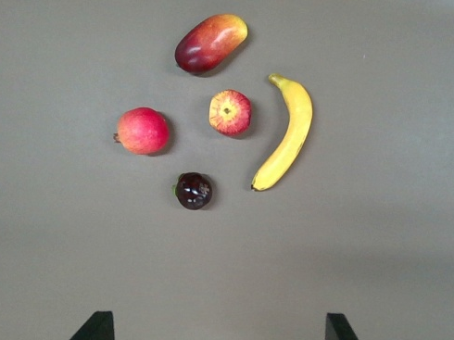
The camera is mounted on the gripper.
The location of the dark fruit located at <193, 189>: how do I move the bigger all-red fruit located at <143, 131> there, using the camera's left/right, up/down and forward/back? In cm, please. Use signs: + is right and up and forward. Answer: [7.5, -8.9, 1.8]
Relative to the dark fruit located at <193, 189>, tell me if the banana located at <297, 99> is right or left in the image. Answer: right
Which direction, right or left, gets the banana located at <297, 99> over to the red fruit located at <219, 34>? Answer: left
